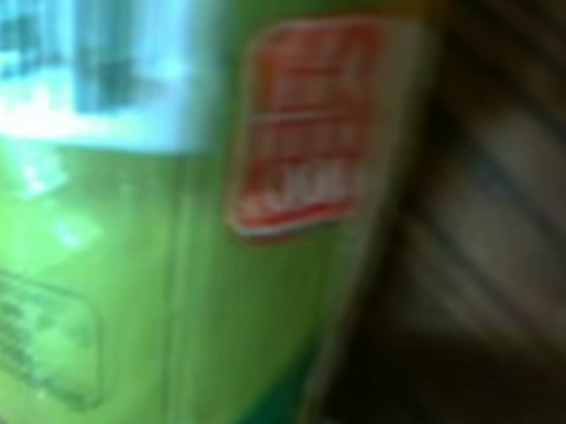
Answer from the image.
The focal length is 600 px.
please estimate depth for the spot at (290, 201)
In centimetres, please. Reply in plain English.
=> Looking through the camera, the spot at (290, 201) is about 7.0 centimetres away.
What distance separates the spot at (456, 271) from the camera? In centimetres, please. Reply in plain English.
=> The spot at (456, 271) lies at roughly 8.8 centimetres from the camera.
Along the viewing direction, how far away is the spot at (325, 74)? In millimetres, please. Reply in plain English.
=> The z-distance from the camera to the spot at (325, 74) is 71 millimetres.
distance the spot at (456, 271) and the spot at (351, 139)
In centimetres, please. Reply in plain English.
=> distance from the spot at (456, 271) to the spot at (351, 139) is roughly 2.5 centimetres
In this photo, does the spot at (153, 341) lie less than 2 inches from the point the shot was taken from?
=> no
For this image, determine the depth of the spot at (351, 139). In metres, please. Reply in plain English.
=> The spot at (351, 139) is at a depth of 0.077 metres.
